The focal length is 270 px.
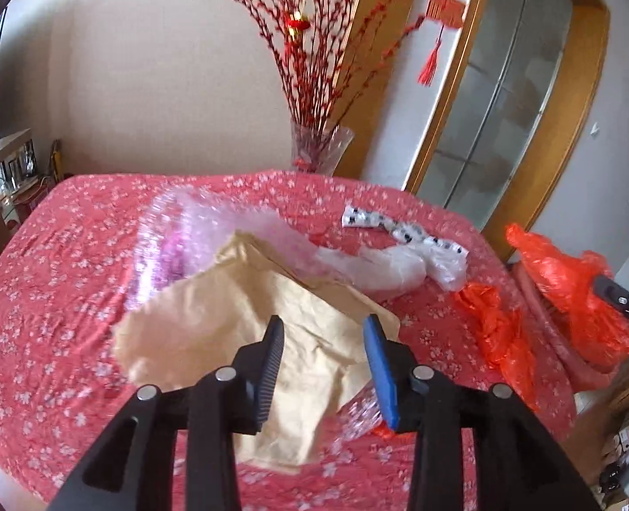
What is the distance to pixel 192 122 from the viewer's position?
2.346 feet

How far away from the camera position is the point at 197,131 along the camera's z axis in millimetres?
743

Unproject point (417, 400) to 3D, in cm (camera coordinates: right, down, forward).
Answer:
(2.9, 4.1, 6.4)

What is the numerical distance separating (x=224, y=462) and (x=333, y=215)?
304 millimetres

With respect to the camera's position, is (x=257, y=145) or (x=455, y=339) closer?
(x=455, y=339)

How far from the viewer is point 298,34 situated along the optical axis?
24.8 cm

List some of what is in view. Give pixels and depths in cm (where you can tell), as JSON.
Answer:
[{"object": "clear plastic bag", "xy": [383, 269]}, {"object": "crumpled brown paper", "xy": [221, 322], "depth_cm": 14.7}, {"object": "red floral table", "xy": [63, 256]}, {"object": "black-and-white wrapper", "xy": [396, 228], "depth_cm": 31.9}]

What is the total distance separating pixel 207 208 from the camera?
189 millimetres

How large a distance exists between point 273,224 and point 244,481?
7.63 inches

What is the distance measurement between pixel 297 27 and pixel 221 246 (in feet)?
0.916

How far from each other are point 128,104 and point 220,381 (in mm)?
943

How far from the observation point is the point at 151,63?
546 millimetres

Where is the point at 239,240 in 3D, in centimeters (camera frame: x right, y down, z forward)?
(-5.0, -1.0, 17.6)

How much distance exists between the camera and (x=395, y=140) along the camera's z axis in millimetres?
871

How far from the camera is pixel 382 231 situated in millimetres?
327

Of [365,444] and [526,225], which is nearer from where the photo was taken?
[365,444]

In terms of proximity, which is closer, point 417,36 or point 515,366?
point 515,366

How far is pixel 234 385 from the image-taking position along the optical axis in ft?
0.235
